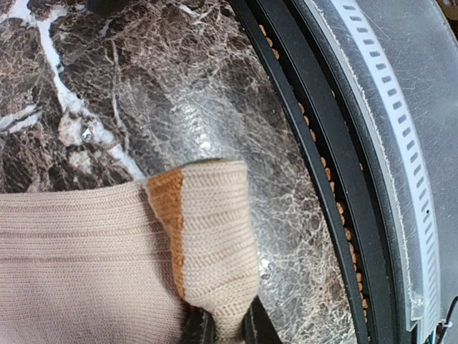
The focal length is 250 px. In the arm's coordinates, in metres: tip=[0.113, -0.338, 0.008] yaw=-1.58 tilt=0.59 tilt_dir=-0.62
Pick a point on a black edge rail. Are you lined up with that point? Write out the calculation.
Black edge rail: at (312, 158)
Going straight down, the gripper lands at: (220, 294)
Error right in the image ≈ 0.051 m
Error up in the image ≈ 0.062 m
Image right, in the arm's axes = (cos(yaw), sin(yaw)) = (cos(-1.58), sin(-1.58)) = (-0.009, -1.000)
Image up, in the arm's axes = (-sin(yaw), cos(yaw)) = (1.000, -0.009)
Move = error right * image right + error up * image up = 0.051 * (-0.009, -1.000) + 0.062 * (1.000, -0.009) = (0.062, -0.052) m
New position = tip + move = (0.113, -0.338) + (0.062, -0.052) = (0.175, -0.390) m
Distance to move = sqrt(0.062^2 + (-0.052)^2) = 0.081 m
Lined up (within 0.02 m)? 0.081 >= 0.02, so no
